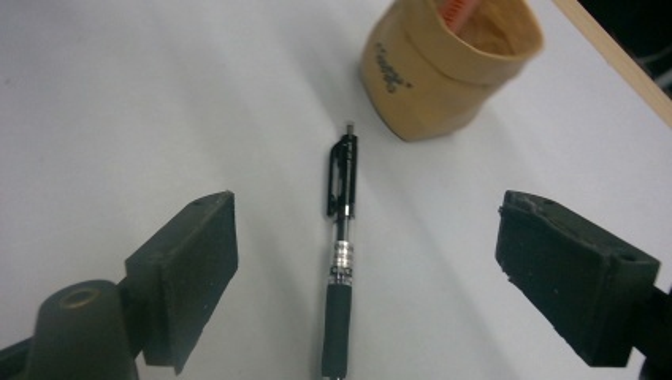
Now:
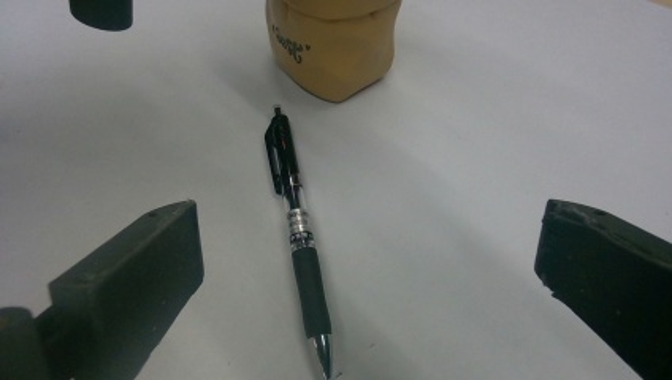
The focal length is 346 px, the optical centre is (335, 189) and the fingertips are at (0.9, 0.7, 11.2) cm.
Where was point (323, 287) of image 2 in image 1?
[349, 327]
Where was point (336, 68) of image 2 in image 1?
[423, 113]
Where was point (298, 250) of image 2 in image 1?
[335, 285]
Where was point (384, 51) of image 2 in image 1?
[468, 116]
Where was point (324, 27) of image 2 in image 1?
[436, 77]
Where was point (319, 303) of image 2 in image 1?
[343, 344]
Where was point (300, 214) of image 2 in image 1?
[347, 248]
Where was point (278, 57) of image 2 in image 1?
[365, 73]
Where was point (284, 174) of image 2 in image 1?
[341, 200]
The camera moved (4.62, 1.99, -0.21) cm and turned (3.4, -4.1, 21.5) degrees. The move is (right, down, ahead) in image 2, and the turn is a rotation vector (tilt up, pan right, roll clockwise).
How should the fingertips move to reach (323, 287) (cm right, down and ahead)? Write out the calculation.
In image 1: (349, 327)
Lens distortion: small
Without the rotation = (349, 327) rotated by (-3.4, 4.1, -21.5) degrees = (429, 332)
Shift in x = 429 - 323 = 106 px
Pixels from centre = 429 - 335 = 94 px
Depth = (focal length × move right - pixels from centre × move ahead) / shift = (346 × 4.62 - 94 × (-0.21)) / 106 = (1598.52 - (-19.74)) / 106 = 1618.26 / 106 = 15.3 cm
Right of the camera = (x - centre x) × depth / focal length = (323 - 335) × 15.3 / 346 = -0.5 cm
Down from the camera = (y - centre y) × depth / focal length = (287 - 189) × 15.3 / 346 = 4.3 cm
From the fingertips = (right, down, depth) - fingertips = (-0.5, 4.3, 15.3) - (0.9, 0.7, 11.2) = (-1.4, 3.6, 4.1) cm
Is that point where the fingertips would close? no
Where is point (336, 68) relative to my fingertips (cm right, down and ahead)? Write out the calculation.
In image 1: (423, 113)
Lens distortion: small
Without the rotation = (423, 113) rotated by (-3.4, 4.1, -21.5) degrees = (417, 101)
Shift in x = 417 - 336 = 81 px
Pixels from centre = 417 - 335 = 82 px
Depth = (focal length × move right - pixels from centre × move ahead) / shift = (346 × 4.62 - 82 × (-0.21)) / 81 = (1598.52 - (-17.22)) / 81 = 1615.74 / 81 = 19.9 cm
Right of the camera = (x - centre x) × depth / focal length = (336 - 335) × 19.9 / 346 = 0.1 cm
Down from the camera = (y - centre y) × depth / focal length = (68 - 189) × 19.9 / 346 = -7.0 cm
From the fingertips = (right, down, depth) - fingertips = (0.1, -7.0, 19.9) - (0.9, 0.7, 11.2) = (-0.8, -7.7, 8.7) cm
Is that point where the fingertips would close? no
